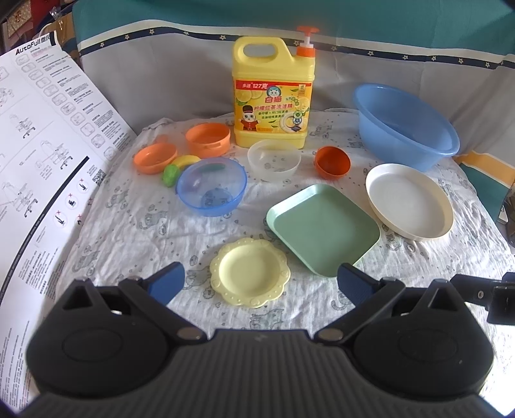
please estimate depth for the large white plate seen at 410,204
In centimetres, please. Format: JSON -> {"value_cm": 38.0}
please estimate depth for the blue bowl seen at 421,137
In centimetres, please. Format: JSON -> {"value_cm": 50.9}
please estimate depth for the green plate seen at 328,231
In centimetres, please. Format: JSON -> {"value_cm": 34.1}
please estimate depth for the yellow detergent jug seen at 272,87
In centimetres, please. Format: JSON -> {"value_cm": 38.9}
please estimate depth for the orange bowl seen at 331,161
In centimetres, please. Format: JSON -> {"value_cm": 42.3}
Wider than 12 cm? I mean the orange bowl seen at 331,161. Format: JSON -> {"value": false}
